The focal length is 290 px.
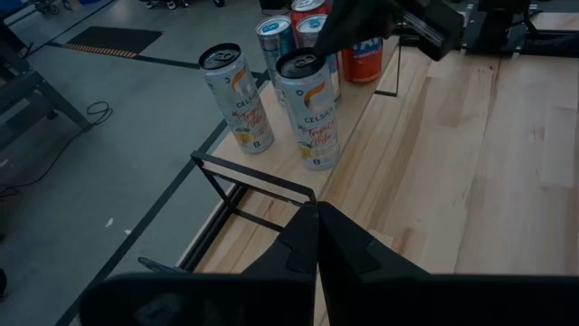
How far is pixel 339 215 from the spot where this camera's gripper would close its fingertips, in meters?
0.018

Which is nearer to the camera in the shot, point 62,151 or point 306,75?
point 306,75

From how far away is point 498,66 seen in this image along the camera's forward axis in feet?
2.177

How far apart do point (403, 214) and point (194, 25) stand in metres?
3.308

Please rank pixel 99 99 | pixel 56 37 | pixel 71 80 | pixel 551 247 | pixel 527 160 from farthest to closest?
pixel 56 37
pixel 71 80
pixel 99 99
pixel 527 160
pixel 551 247

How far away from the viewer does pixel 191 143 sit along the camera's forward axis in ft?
6.516

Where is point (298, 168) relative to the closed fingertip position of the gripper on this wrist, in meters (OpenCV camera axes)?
(-0.001, -0.014, 0.308)

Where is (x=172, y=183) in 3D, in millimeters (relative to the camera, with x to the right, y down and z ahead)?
(-732, 109, 1795)

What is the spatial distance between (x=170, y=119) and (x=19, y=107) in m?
1.285

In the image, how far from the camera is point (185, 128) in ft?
6.875

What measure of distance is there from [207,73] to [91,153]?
7.444ft

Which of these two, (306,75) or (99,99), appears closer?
(306,75)

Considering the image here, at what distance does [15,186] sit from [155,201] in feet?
4.048

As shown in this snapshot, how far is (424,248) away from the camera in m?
0.456

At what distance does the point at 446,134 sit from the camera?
1.899 ft

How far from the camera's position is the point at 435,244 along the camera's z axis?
457 mm

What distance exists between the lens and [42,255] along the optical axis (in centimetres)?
165.9

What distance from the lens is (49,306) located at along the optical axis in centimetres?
145.2

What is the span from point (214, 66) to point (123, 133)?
2219mm

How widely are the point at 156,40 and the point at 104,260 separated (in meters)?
2.465

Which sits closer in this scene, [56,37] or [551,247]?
[551,247]

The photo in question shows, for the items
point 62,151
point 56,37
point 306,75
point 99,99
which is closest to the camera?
point 306,75

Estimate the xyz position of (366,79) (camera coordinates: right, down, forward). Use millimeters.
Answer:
(126, -145, 490)

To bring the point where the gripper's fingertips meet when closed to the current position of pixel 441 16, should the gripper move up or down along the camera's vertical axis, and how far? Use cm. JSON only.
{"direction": "up", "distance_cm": 14.2}

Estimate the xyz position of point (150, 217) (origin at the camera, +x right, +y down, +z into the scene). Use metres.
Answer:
(-0.805, 0.298, 1.666)

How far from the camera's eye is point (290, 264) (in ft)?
0.201

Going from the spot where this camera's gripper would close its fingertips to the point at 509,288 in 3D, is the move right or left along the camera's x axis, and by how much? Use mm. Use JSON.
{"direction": "right", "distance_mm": 16}
